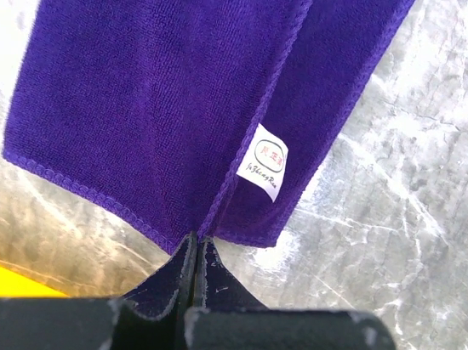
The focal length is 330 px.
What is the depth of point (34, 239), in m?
0.192
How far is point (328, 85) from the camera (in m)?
0.162
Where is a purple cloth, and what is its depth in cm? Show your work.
Pixel: (142, 98)
Opposite edges: (7, 126), (341, 126)
Apparent size = 341 - 7 = 334 px
Actual size ~ 16.9 cm
Depth = focal length * actual size / apparent size = 330 * 16.9 / 334 = 16.7 cm
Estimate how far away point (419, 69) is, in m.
0.162
